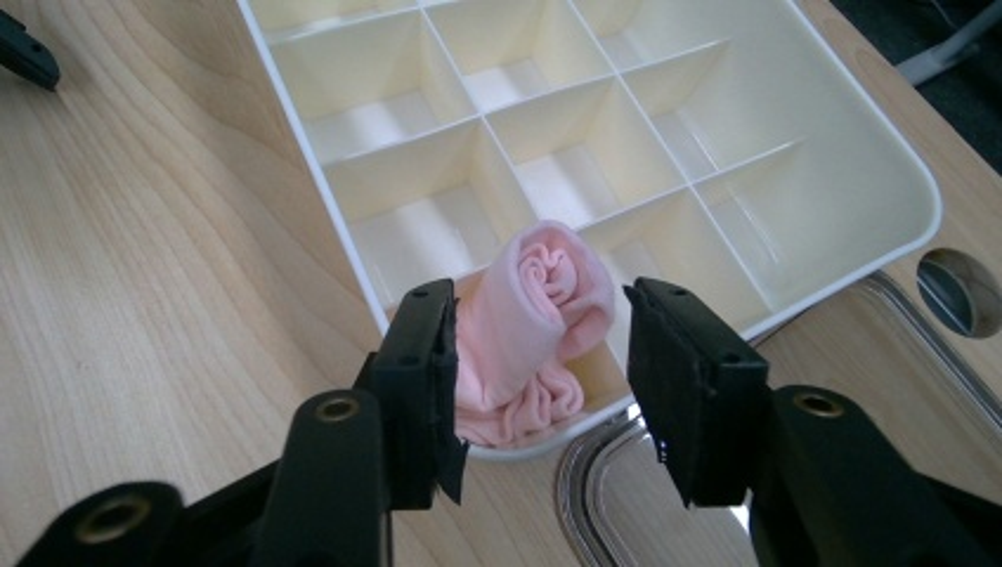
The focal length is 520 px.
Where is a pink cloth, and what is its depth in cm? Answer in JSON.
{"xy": [532, 320], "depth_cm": 15.1}
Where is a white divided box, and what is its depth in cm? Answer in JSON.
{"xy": [523, 107], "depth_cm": 20.6}
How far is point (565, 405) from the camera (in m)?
0.17
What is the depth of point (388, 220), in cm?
22.7
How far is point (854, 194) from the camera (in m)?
0.20
